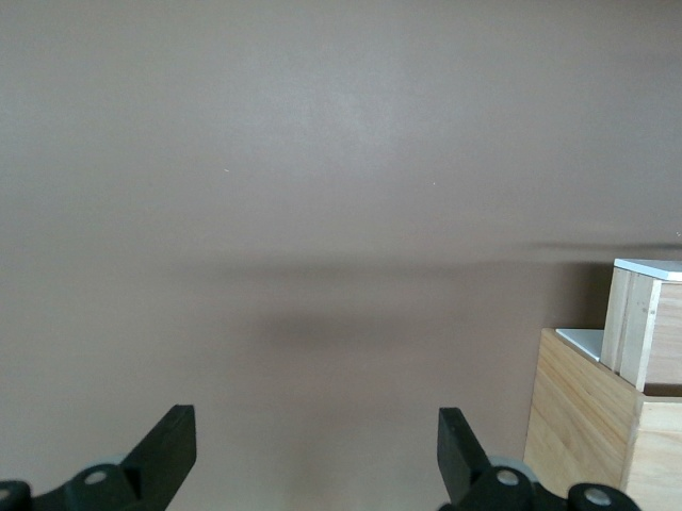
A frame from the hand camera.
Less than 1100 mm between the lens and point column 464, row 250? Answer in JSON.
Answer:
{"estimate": true}
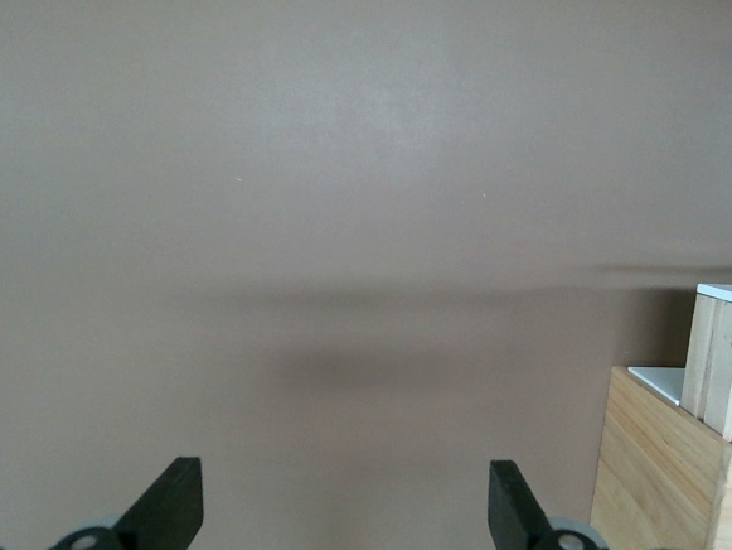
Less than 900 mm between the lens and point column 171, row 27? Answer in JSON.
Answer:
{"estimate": true}
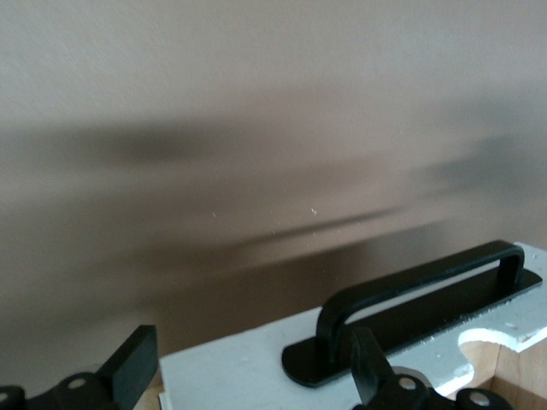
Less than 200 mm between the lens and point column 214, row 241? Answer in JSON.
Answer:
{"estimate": false}
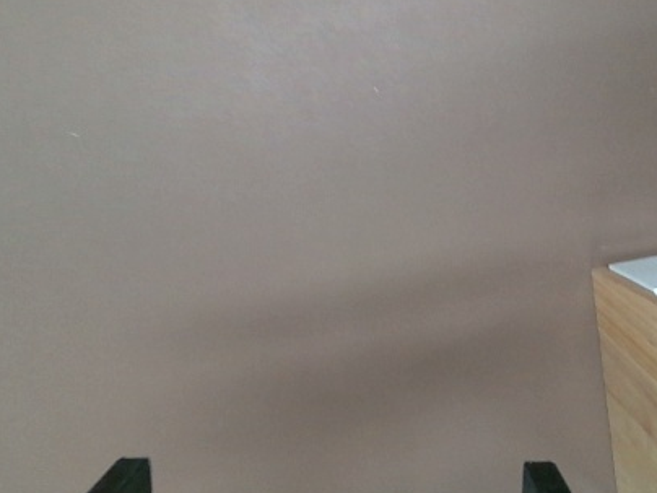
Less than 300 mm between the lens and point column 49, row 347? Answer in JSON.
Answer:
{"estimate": false}
